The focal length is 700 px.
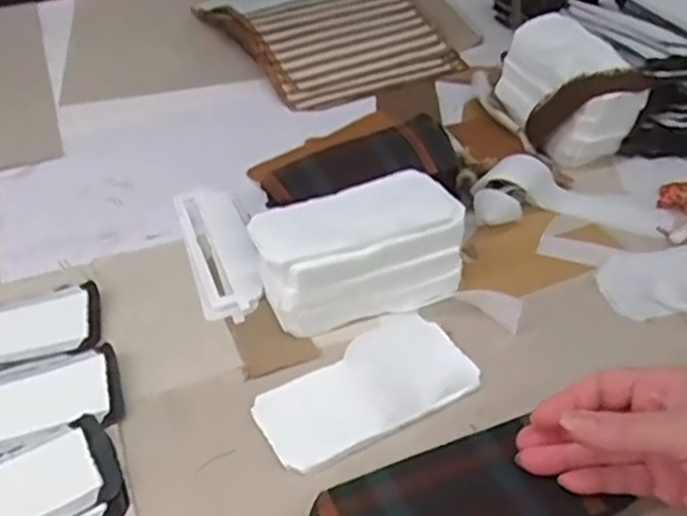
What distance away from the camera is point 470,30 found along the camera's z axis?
3.342ft

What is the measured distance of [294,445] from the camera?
43.6cm

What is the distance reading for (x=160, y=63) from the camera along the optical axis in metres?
0.963

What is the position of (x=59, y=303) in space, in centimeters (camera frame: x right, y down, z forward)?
(-22.3, 3.6, 55.0)

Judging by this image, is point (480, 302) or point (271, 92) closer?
point (480, 302)

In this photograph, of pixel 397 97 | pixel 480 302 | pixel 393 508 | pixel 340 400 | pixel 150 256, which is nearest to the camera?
pixel 393 508

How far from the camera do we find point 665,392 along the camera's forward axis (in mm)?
366

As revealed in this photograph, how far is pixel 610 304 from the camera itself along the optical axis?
522 mm

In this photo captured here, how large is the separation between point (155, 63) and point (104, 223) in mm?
383

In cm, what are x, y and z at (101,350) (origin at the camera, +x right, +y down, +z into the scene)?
(-17.3, 6.7, 50.1)

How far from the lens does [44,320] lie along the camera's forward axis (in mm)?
538

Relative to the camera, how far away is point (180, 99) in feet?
2.782

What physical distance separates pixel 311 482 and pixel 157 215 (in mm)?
335

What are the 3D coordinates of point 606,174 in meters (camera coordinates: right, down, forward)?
(0.249, -0.079, 0.662)

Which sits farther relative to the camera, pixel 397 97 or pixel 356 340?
pixel 397 97

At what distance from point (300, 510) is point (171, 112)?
0.553m

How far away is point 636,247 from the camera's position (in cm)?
58.8

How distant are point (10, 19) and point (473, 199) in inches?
32.41

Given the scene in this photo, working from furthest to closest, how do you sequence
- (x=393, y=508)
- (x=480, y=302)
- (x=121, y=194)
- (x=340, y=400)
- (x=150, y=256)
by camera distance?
(x=121, y=194) > (x=150, y=256) > (x=480, y=302) > (x=340, y=400) > (x=393, y=508)

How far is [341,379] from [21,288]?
0.295 m

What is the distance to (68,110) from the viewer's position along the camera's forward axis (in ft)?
2.742

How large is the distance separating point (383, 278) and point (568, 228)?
19.9 centimetres

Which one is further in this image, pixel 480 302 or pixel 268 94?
pixel 268 94
